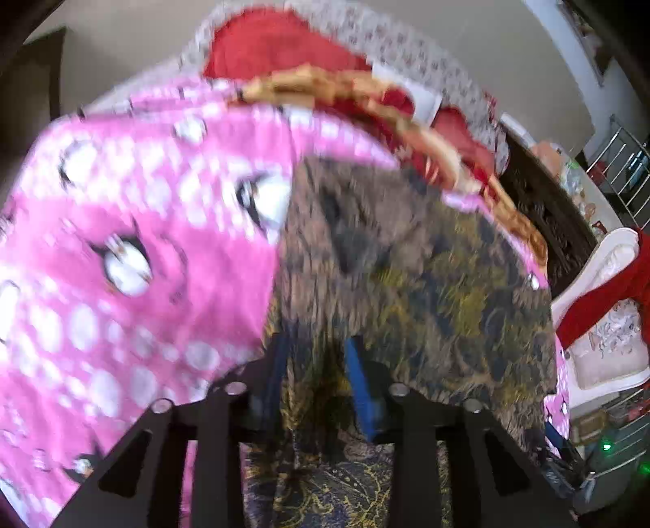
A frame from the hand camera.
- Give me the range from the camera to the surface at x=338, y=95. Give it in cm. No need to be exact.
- 23 cm.
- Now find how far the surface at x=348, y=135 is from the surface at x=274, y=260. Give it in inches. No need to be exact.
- 7 in.
